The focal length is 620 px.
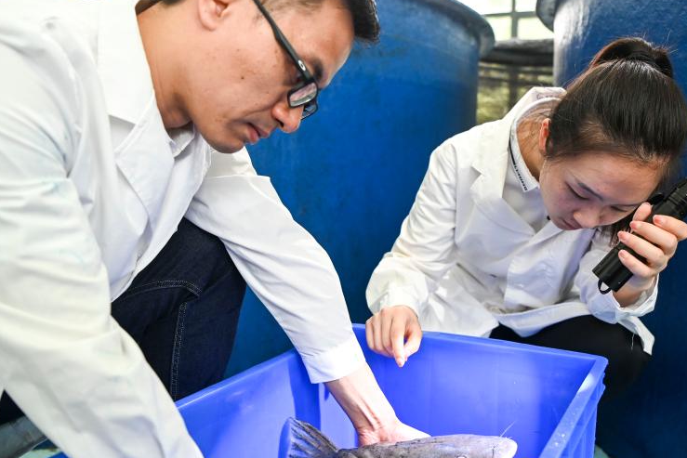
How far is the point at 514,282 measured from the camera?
1200 millimetres

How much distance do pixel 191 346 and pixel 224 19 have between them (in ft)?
1.65

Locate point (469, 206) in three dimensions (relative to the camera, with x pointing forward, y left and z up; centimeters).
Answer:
(123, -25, 4)

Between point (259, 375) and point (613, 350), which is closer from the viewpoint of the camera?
point (259, 375)

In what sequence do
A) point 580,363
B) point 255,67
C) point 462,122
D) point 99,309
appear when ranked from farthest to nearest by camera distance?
1. point 462,122
2. point 580,363
3. point 255,67
4. point 99,309

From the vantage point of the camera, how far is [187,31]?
67 centimetres

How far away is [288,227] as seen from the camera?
3.08 ft

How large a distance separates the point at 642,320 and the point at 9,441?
111 centimetres

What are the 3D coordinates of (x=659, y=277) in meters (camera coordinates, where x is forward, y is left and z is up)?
(1.13, -0.59, -0.09)

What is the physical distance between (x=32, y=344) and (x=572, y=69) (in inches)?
53.3

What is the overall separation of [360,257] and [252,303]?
322mm

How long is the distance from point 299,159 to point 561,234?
61 cm

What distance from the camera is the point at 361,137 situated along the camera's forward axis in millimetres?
1546

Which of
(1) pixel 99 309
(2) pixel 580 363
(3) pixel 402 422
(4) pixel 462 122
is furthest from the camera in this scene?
(4) pixel 462 122

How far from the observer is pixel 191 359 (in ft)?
3.12

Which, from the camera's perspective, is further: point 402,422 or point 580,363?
point 402,422

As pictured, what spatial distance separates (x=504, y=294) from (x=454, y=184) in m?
0.25

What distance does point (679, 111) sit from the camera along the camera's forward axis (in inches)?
34.8

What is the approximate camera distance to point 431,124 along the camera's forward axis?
5.76ft

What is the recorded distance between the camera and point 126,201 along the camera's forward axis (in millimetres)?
700

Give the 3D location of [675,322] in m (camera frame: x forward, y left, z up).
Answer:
(1.09, -0.60, -0.17)

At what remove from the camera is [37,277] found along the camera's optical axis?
18.6 inches

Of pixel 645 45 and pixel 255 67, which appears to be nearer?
pixel 255 67
